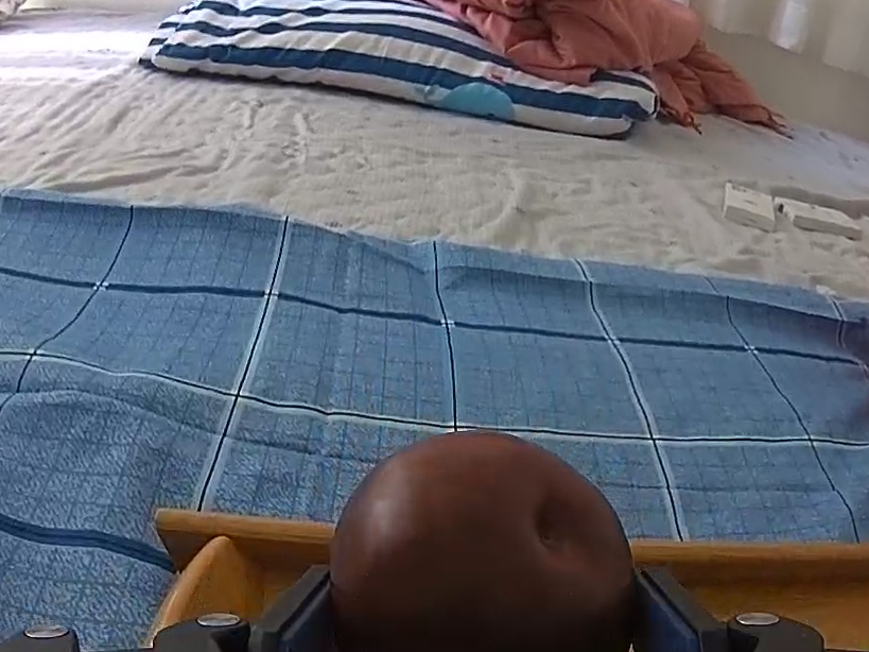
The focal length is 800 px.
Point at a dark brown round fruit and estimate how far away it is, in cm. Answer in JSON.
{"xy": [484, 593], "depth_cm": 12.2}
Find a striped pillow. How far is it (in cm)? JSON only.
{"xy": [392, 51], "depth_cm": 94.7}
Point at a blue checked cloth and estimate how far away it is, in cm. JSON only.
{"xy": [20, 380], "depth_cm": 33.2}
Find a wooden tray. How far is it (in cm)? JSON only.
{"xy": [795, 561], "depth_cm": 32.9}
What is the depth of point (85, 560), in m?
0.268
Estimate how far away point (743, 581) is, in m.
0.326
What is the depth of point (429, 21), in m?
0.990
